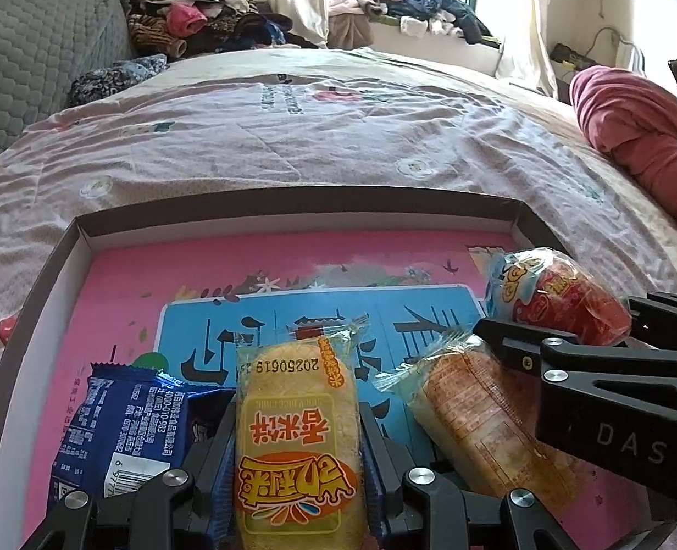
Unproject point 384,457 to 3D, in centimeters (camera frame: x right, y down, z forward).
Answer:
(1.4, 5.0, 8.4)

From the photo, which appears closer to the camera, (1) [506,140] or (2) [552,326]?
(2) [552,326]

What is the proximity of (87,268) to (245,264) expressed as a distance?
0.346 feet

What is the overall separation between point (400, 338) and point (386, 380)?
0.082 feet

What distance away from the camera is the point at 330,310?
0.167m

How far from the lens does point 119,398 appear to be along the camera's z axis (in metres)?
0.098

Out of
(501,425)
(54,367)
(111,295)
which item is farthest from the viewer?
(111,295)

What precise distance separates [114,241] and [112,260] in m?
0.013

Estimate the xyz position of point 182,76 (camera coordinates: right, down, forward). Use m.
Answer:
(-0.391, -0.553, 0.732)

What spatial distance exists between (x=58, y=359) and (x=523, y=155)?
0.484m

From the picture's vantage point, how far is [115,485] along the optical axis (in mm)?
74

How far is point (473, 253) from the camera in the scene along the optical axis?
212 mm

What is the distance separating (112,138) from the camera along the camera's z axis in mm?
325

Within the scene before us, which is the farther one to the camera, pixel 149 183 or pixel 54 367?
pixel 149 183

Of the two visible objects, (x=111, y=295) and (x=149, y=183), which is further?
(x=149, y=183)

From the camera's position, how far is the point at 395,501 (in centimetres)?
6.8

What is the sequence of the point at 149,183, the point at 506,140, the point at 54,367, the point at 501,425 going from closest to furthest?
the point at 501,425, the point at 54,367, the point at 149,183, the point at 506,140

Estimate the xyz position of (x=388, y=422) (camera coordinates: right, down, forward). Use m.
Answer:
(0.021, 0.059, 0.127)

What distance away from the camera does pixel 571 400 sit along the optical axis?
0.220 ft

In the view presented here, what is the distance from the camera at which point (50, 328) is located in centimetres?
13.0

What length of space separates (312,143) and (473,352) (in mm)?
240

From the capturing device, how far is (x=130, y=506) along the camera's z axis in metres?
0.057

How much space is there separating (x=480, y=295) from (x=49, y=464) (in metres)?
0.239
